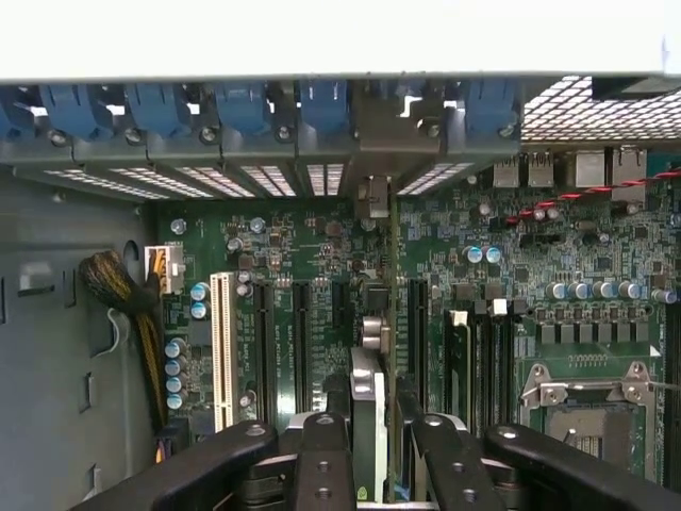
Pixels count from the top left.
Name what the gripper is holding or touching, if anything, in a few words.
an upright expansion card
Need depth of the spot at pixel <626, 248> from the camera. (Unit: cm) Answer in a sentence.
The spot at pixel <626, 248> sits 23 cm from the camera.
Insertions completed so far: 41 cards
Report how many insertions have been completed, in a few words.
41 cards
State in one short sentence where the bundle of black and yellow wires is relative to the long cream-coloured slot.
The bundle of black and yellow wires is to the left of the long cream-coloured slot.
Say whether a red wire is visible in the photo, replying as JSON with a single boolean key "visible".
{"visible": true}
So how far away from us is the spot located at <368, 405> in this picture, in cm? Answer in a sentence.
Relative to the camera, the spot located at <368, 405> sits at a depth of 14 cm.
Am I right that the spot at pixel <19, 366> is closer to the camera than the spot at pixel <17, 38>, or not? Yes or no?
no
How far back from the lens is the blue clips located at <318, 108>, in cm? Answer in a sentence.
The scene depth at the blue clips located at <318, 108> is 10 cm.
